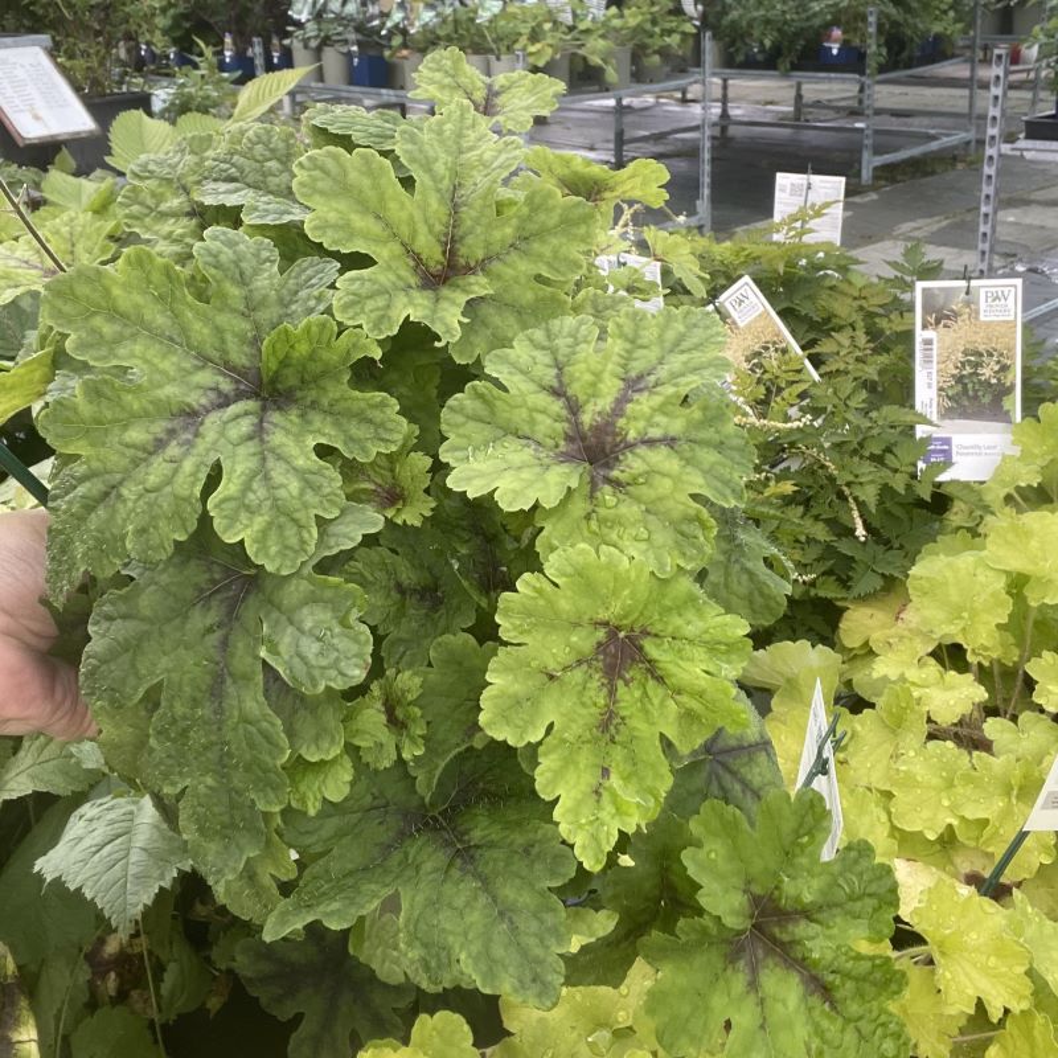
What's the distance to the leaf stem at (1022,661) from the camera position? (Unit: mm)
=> about 917 mm
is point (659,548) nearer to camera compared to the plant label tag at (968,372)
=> yes
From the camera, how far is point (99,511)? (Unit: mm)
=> about 596 mm
